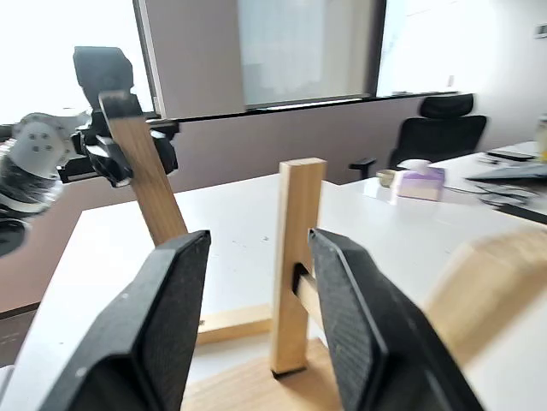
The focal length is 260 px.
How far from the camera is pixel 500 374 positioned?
0.867 feet

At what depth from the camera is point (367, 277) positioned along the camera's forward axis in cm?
6.5

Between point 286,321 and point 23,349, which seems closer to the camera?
point 286,321

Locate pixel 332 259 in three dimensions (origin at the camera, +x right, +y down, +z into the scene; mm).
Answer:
(19, 12, 75)

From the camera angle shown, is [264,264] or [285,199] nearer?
[285,199]

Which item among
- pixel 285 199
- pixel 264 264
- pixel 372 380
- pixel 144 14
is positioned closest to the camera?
pixel 372 380

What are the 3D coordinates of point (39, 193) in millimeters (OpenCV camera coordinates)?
(-271, -31, 307)

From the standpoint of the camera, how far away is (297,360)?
261 mm

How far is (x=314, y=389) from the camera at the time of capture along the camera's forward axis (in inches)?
9.57

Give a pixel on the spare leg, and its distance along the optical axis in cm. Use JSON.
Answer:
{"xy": [151, 184], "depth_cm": 22.2}

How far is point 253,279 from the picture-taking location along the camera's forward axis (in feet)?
1.436

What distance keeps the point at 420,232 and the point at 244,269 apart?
1.208 feet

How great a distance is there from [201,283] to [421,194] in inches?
28.73

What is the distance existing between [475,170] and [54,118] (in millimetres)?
1073

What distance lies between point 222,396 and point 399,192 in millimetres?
662

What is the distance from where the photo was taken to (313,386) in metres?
0.246

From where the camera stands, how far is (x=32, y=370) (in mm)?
309

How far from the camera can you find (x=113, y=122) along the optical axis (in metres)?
0.215
